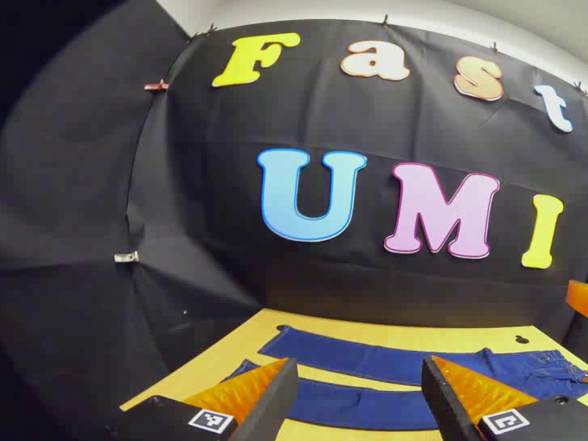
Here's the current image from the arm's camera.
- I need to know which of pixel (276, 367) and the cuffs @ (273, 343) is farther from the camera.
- The cuffs @ (273, 343)
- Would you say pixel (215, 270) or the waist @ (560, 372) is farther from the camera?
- Pixel (215, 270)
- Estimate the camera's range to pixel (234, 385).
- About 10.3 centimetres
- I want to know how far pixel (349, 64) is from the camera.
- About 77.2 centimetres
